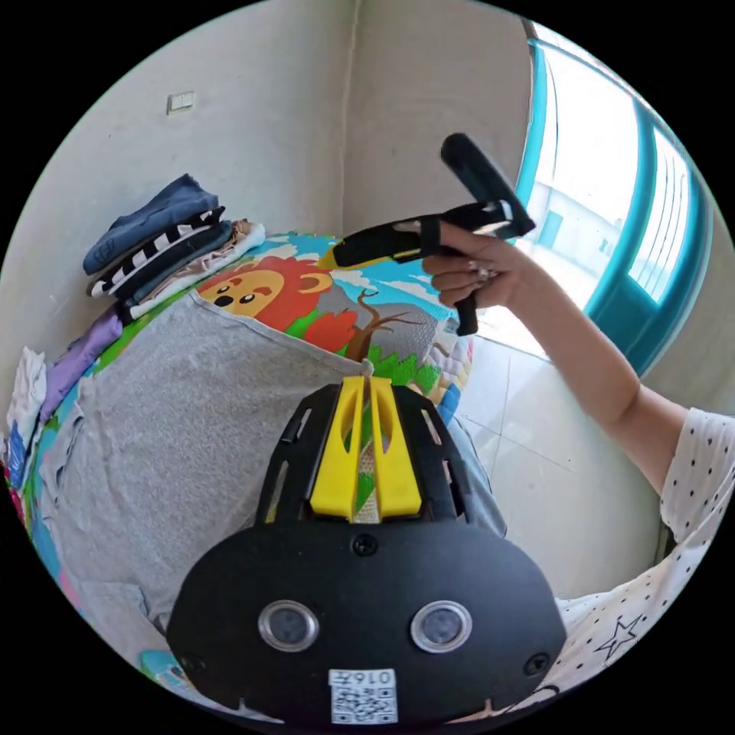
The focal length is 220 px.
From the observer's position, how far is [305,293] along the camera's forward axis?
1.270ft

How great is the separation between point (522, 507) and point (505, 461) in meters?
0.271

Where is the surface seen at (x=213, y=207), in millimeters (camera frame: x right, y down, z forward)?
(-437, -462, 389)

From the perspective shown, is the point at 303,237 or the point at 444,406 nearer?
the point at 444,406

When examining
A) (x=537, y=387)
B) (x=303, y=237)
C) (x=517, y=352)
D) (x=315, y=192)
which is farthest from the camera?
(x=517, y=352)

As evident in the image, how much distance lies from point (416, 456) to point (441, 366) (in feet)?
0.795

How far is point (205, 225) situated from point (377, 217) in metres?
1.215

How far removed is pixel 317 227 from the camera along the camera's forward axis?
1242 mm

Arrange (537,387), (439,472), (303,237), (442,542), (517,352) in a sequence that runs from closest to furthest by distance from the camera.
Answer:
(442,542) → (439,472) → (303,237) → (537,387) → (517,352)

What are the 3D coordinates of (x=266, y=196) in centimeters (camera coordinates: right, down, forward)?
(-56.5, -95.8, 83.9)

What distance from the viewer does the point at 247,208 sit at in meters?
0.802

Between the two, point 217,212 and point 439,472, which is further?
point 217,212

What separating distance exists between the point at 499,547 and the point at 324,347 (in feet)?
0.937

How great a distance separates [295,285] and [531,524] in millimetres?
1366

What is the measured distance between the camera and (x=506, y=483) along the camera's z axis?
2.926 ft

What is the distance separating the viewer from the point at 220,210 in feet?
1.375

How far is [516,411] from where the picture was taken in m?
1.180

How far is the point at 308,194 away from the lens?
103.6 cm

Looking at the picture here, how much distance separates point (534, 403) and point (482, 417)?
459 millimetres

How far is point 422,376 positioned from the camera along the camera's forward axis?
0.906 ft

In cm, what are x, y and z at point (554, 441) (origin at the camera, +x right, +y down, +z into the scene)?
(113.4, 41.2, 100.9)

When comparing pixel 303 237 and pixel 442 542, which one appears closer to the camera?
pixel 442 542

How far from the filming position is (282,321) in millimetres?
332
